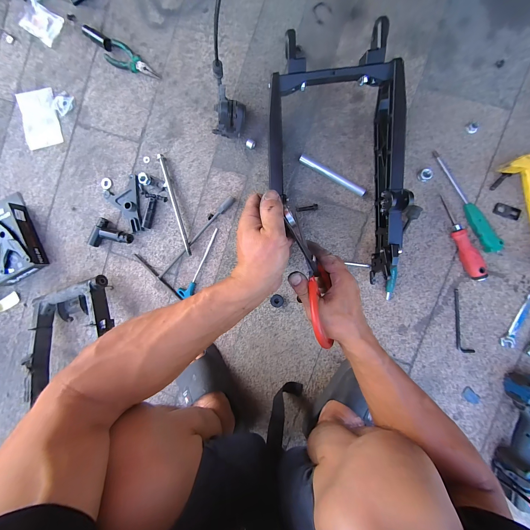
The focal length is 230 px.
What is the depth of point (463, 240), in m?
0.480
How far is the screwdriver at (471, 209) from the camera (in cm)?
49.4
